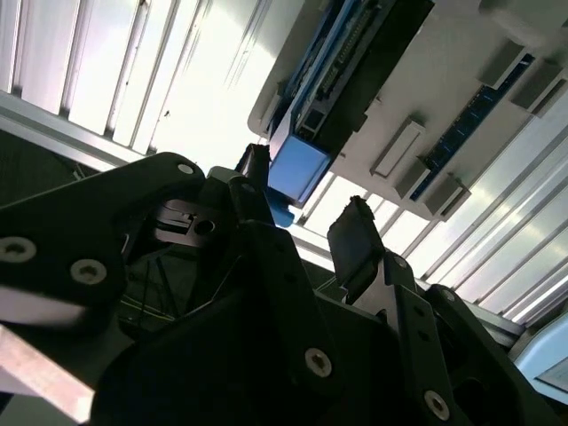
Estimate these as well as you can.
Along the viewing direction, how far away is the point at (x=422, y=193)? Around 302mm.
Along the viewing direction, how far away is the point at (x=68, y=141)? Around 319mm.
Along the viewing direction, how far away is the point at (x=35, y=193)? Around 1283mm.
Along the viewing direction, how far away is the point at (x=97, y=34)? Around 274mm.
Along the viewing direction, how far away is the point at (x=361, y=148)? Around 309mm.
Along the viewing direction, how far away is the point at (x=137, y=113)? Around 307mm.
